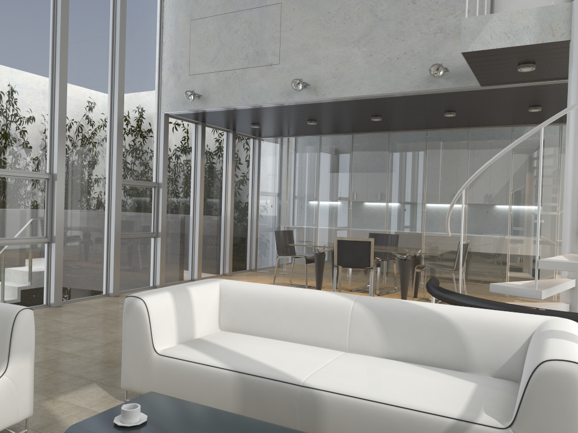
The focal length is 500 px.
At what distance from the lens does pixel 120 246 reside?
7112mm

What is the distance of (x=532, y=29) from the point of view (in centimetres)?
412

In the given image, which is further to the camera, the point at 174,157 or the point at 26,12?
the point at 174,157

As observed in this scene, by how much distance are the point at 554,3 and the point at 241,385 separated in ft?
16.4

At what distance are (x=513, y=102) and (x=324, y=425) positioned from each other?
5164 millimetres

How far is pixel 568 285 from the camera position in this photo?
148 inches

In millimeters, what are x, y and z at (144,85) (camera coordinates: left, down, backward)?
(2143, -1942, -7408)

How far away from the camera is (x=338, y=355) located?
310 centimetres

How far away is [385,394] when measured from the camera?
2.47 metres

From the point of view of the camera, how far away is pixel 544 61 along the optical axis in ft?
14.9

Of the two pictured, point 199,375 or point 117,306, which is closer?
point 199,375

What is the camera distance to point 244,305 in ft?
11.8

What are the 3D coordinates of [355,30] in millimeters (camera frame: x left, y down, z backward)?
(-826, -2303, -6178)

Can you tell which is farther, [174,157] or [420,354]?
[174,157]

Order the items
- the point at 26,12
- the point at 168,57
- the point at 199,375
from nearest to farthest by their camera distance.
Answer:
the point at 199,375 → the point at 26,12 → the point at 168,57

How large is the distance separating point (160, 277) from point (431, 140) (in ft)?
16.3

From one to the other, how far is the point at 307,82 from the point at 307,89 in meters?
0.09

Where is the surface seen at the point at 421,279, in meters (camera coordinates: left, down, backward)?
(-2.25, 1.08, -8.50)

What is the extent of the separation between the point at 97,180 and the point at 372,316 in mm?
4842

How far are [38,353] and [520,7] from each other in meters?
5.82

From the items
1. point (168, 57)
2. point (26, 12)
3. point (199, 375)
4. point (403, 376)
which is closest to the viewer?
point (403, 376)

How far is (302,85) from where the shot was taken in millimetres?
6293

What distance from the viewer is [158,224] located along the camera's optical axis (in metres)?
7.68
